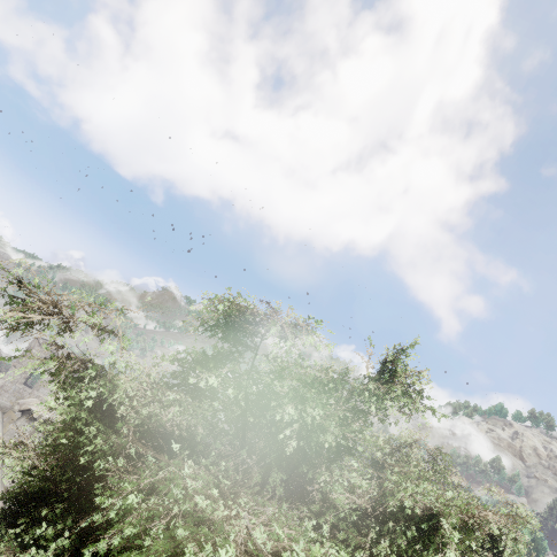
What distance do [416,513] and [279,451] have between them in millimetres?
1899

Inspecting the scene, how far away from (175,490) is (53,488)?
17.6ft

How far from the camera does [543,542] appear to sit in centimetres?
2836

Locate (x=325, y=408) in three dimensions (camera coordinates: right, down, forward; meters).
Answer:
(0.58, 1.61, 4.44)

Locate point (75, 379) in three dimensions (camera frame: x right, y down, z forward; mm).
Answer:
(-2491, 1254, 4497)

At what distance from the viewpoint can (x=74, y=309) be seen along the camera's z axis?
3979mm

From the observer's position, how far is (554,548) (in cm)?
6266

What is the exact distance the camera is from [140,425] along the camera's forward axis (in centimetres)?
578

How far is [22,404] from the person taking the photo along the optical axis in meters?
16.9

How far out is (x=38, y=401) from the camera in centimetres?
1752

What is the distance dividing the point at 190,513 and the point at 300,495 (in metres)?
2.93

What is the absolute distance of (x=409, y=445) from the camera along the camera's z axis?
1168 cm

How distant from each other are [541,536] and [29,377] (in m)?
46.7

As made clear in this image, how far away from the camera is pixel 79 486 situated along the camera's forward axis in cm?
766

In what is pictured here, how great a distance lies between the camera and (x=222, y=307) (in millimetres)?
3948

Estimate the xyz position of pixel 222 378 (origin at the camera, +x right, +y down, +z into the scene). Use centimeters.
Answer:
(-66, 119, 430)

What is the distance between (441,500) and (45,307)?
16.4 feet
